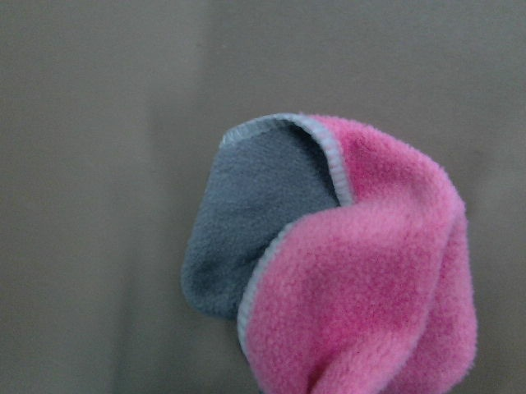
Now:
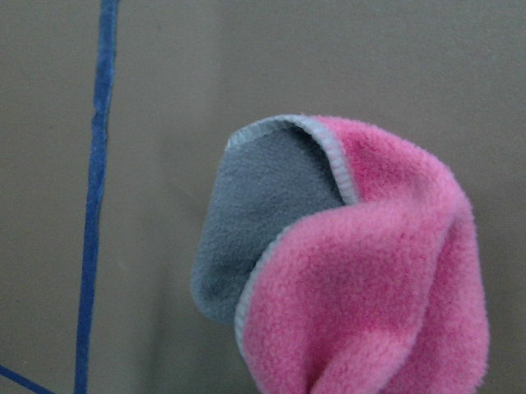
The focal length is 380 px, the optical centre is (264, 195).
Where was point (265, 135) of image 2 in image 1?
moved
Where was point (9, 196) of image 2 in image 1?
out of view
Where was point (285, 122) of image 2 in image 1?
moved
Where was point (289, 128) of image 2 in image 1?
moved
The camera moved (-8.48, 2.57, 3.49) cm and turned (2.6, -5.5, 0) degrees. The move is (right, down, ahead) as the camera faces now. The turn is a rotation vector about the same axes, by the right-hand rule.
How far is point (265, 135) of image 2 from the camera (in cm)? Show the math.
Match in image 1: it moved, so can't triangulate
Depth ≈ 15.1 cm
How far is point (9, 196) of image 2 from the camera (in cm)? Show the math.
Match in image 1: out of view, so can't triangulate
Depth ≈ 23.6 cm
